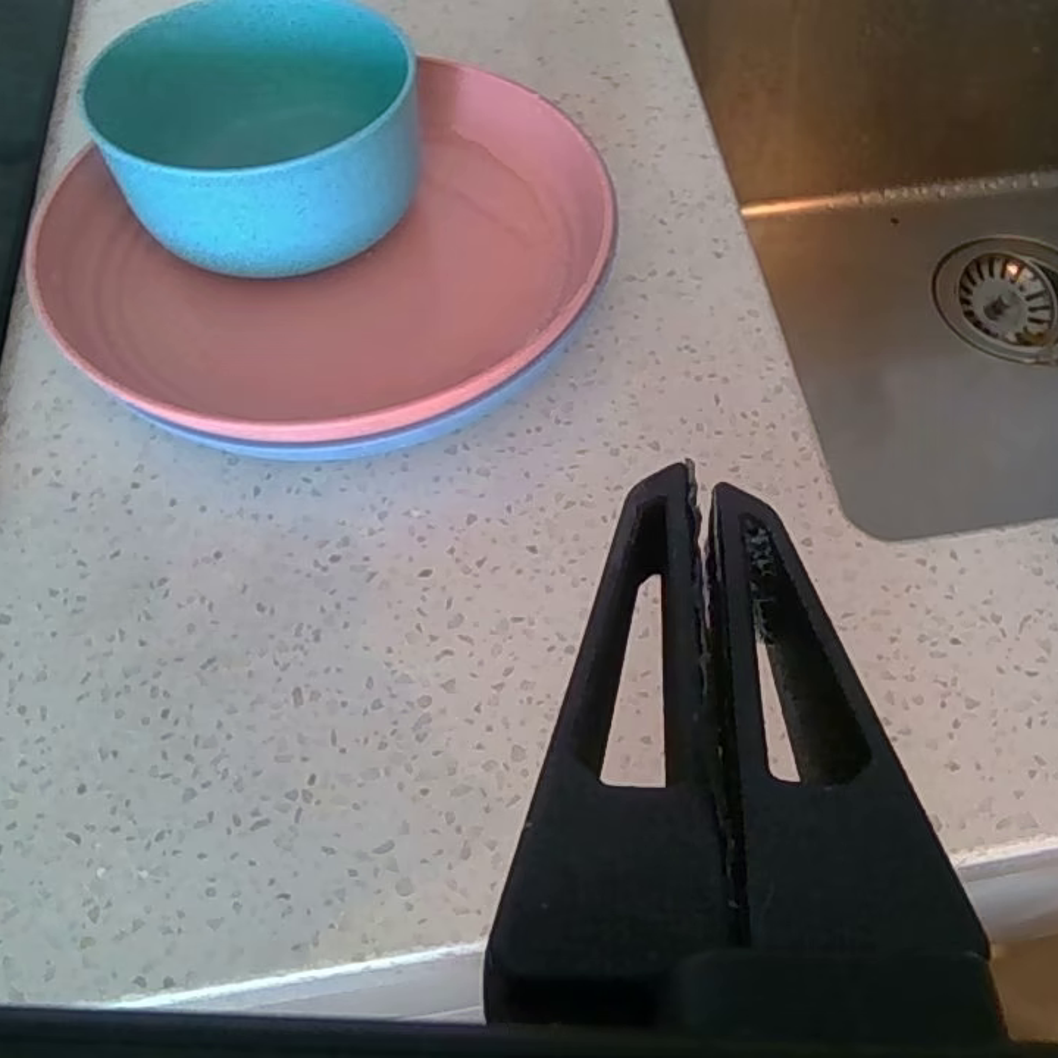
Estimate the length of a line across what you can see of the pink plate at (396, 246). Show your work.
Physical size ≈ 19.9 cm
Opposite edges: (56, 337), (612, 190)
Apparent size = √((612 − 56)² + (337 − 190)²) = 575 px
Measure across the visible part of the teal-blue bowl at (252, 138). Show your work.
Physical size ≈ 10.9 cm
Opposite edges: (94, 138), (418, 138)
Apparent size = 418 − 94 = 324 px
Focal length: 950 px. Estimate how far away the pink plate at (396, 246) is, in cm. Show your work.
Distance = focal length × physical size ÷ apparent size = 950 × 19.9 ÷ 575 = 32.9 cm
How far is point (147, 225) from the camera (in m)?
0.342
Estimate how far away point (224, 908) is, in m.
0.254
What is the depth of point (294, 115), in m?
0.369
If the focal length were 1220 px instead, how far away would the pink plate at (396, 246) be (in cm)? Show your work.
Distance = focal length × physical size ÷ apparent size = 1220 × 19.9 ÷ 575 = 42.2 cm
